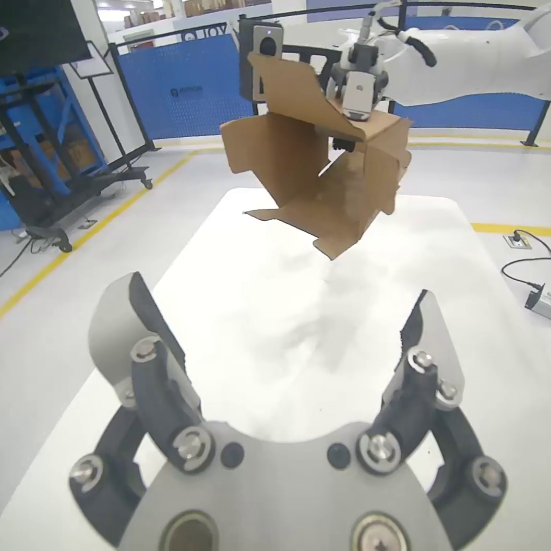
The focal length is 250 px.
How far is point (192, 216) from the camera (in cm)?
186.5
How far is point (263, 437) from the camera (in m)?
0.259
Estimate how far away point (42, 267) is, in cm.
157.2
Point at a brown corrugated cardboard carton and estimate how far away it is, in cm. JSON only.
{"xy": [284, 148], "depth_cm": 20.7}
